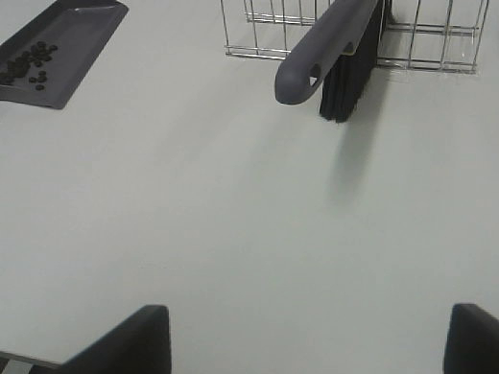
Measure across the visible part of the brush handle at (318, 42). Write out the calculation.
Actual size ≈ 3.0 cm
Edge pixels: (307, 33), (337, 58)
Size in pixels = √((337 − 307)² + (58 − 33)²) = 39 px
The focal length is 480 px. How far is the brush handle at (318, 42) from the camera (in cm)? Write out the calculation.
Distance = focal length × actual size ÷ size in pixels = 480 × 3.0 ÷ 39 = 36.9 cm
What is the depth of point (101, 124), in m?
0.517
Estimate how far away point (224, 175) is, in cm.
46.4
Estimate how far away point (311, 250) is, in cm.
40.6
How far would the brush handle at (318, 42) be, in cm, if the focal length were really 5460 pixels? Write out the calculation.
Distance = focal length × actual size ÷ size in pixels = 5460 × 3.0 ÷ 39 = 420.0 cm
